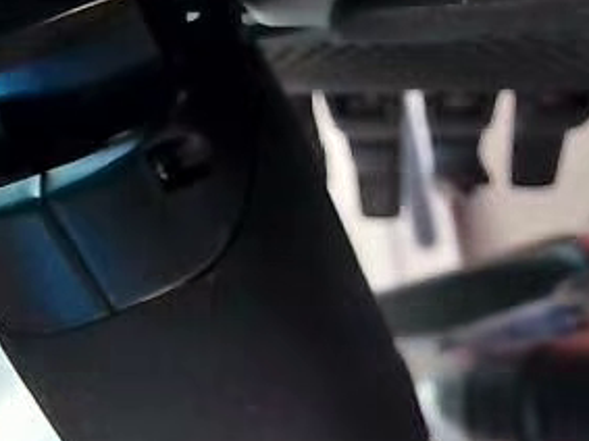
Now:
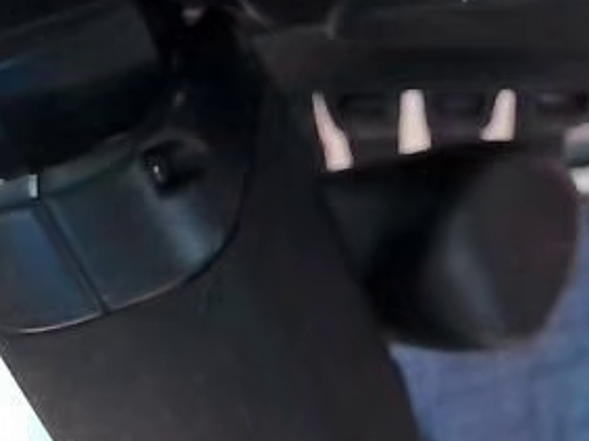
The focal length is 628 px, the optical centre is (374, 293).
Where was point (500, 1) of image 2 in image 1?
on the gripper
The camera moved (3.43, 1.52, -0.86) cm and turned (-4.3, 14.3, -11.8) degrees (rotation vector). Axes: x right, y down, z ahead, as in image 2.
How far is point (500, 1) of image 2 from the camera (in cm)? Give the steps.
In image 1: it moves with the camera, so can't triangulate
Estimated depth ≈ 5.8 cm
